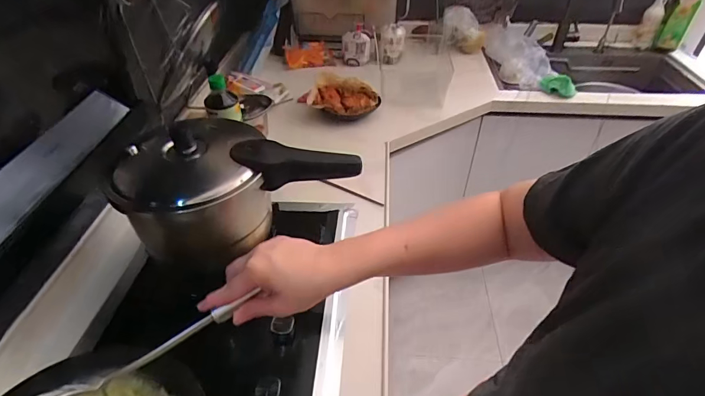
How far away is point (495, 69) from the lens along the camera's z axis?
1.570 metres

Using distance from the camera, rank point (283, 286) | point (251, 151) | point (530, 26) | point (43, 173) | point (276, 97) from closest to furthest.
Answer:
point (283, 286)
point (251, 151)
point (43, 173)
point (276, 97)
point (530, 26)

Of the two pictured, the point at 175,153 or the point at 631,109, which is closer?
the point at 175,153

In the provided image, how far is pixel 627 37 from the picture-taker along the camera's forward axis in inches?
65.58

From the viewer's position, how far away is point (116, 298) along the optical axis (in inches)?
32.47

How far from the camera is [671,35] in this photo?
5.296ft

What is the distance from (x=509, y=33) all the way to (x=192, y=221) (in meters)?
1.503

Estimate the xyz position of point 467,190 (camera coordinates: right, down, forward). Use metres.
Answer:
(0.453, -0.028, 1.602)

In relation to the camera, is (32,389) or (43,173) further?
(43,173)

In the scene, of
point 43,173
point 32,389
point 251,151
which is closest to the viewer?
point 32,389

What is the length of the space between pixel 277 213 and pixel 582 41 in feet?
4.931

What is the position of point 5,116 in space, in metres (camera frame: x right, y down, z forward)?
(-0.617, -0.144, 0.704)

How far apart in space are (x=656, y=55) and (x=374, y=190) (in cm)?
143.1

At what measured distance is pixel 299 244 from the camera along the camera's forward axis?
0.432 meters

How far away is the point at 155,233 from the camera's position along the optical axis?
57.5 cm

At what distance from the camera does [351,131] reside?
1.186 meters

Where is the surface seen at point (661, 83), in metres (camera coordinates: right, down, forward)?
(1.215, -0.449, 1.622)

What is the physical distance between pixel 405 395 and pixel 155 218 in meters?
1.067

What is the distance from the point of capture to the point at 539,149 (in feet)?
4.841

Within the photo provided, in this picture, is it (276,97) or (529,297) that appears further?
(529,297)

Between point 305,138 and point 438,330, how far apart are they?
97.5cm

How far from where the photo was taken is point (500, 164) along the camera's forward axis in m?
1.522

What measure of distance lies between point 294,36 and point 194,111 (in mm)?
634
